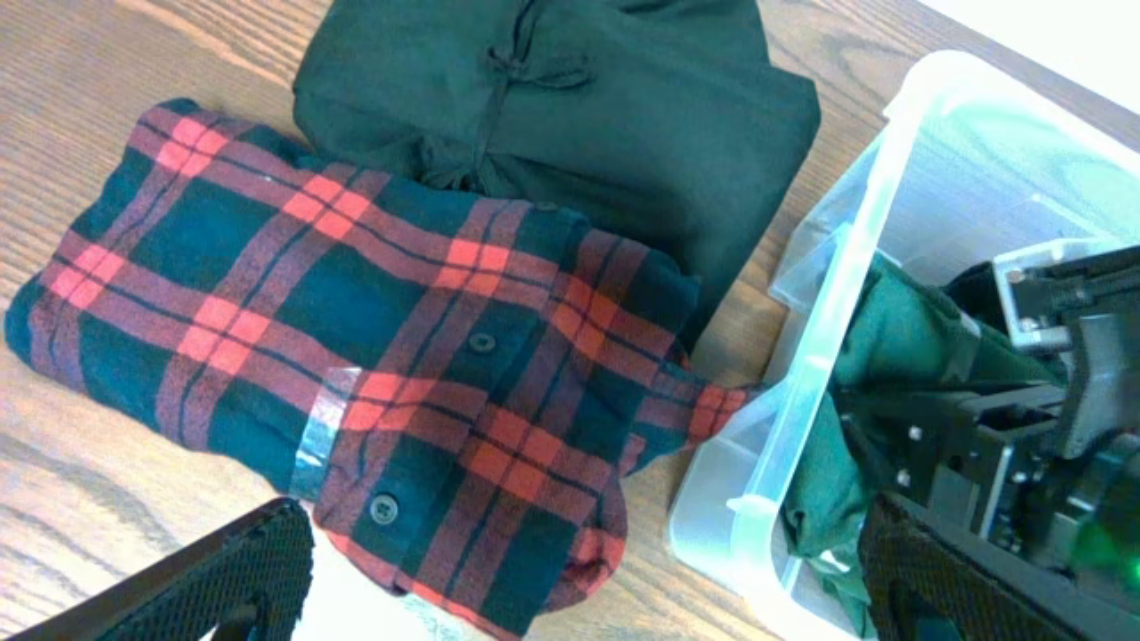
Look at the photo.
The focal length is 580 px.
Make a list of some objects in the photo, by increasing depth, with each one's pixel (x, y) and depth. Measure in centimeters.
- plaid shirt: [512, 358]; 25.0 cm
- clear plastic bin: [969, 166]; 31.0 cm

